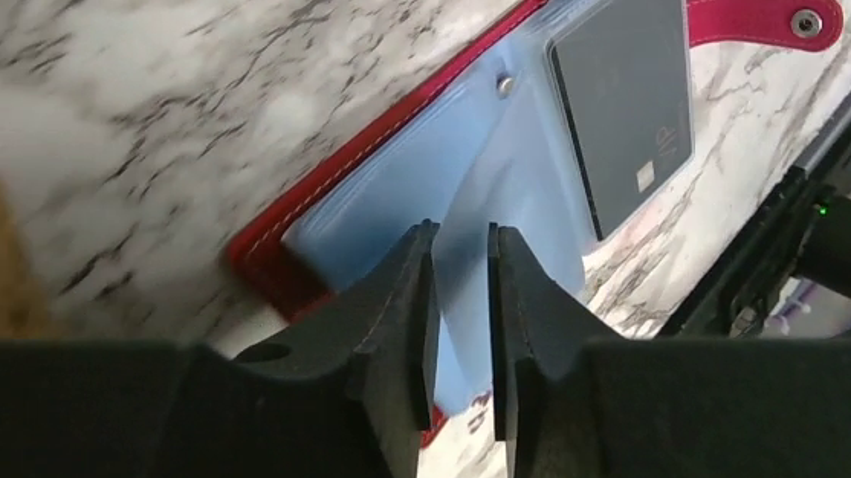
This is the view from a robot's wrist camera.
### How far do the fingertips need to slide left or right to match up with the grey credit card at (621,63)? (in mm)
Right 45 mm.

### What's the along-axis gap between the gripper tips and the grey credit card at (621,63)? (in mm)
Approximately 56 mm.

